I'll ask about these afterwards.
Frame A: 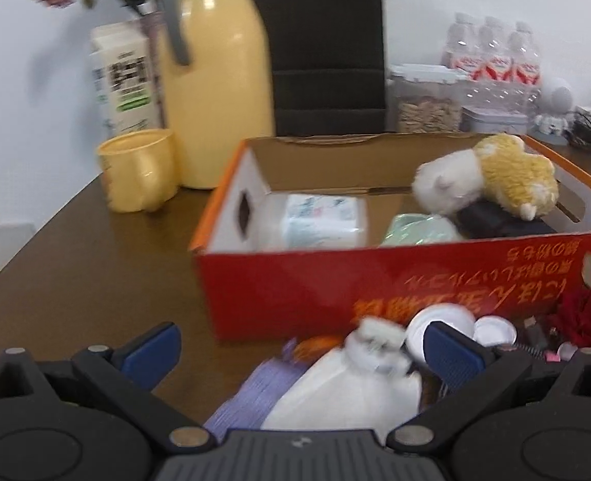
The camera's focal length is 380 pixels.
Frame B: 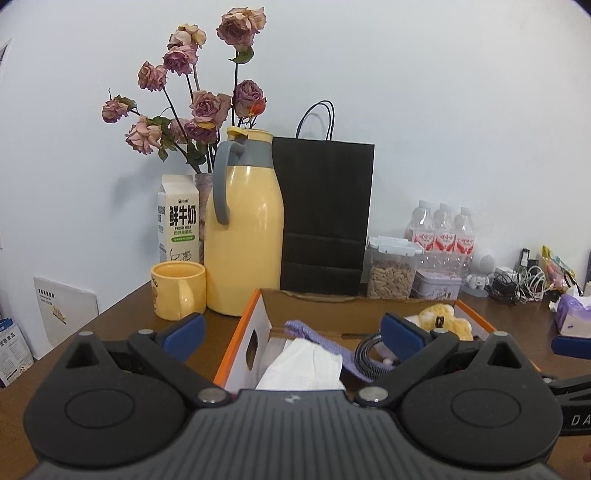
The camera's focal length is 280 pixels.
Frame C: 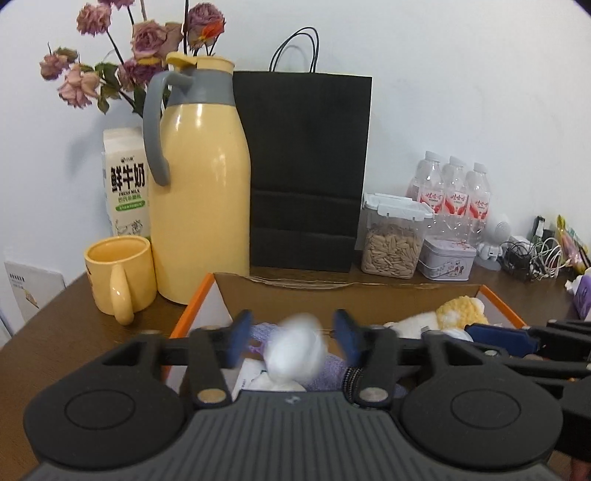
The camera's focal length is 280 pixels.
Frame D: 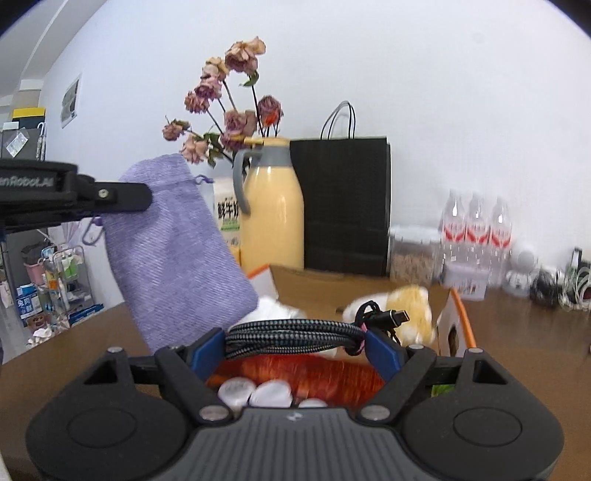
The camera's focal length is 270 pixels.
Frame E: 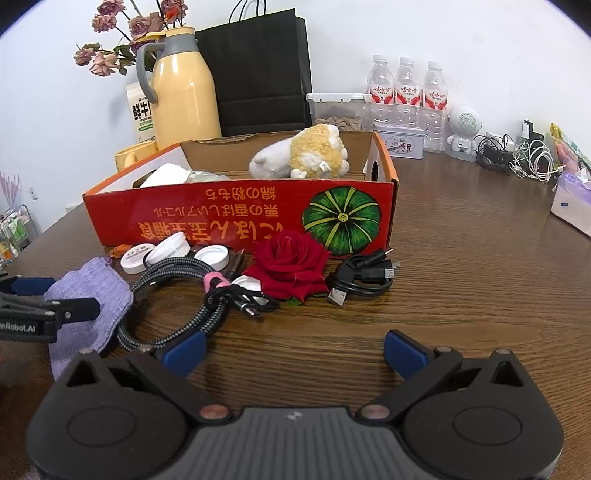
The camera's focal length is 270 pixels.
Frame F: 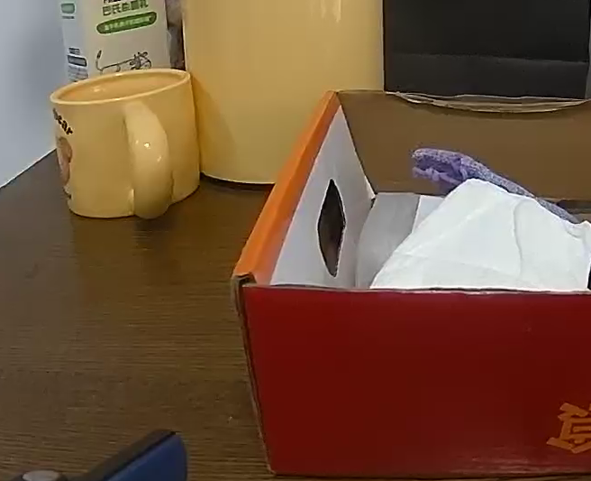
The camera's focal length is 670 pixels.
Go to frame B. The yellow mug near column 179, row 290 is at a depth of 379 mm.
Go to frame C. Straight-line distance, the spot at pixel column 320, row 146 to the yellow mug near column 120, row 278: 335 mm.
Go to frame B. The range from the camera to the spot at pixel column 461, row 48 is 533 mm.
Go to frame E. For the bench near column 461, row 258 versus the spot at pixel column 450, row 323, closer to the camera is the spot at pixel column 450, row 323.
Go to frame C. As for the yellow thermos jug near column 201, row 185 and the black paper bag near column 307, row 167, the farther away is the black paper bag.
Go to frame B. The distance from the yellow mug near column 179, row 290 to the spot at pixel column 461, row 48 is 932 mm.
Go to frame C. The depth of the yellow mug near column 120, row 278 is 258 mm.
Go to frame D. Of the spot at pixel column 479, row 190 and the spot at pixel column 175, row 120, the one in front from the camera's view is the spot at pixel column 479, row 190.
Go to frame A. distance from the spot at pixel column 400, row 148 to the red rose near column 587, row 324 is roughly 272 mm
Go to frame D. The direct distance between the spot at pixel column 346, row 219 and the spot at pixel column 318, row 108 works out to 333 mm.
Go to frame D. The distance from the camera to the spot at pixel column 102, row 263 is 1330 mm.
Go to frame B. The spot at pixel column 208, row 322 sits 421 mm from the camera.
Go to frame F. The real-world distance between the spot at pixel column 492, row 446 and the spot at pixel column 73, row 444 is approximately 147 mm.
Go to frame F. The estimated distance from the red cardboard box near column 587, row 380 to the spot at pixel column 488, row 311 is 38 mm.
